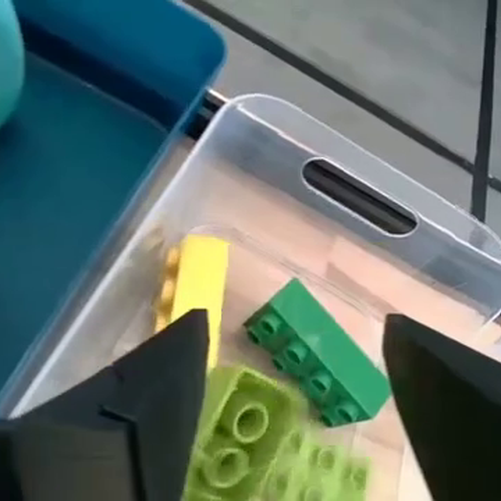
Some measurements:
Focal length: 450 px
Suppose the yellow brick located at (188, 272) stays put and the green brick located at (317, 347) is blown toward it. Would the green brick located at (317, 347) drift to the right in the photo?
Answer: no
If I put my fingers on the right side of the green brick located at (317, 347), from the camera's view, are they between the green brick located at (317, 347) and the yellow brick located at (188, 272)?
Answer: no
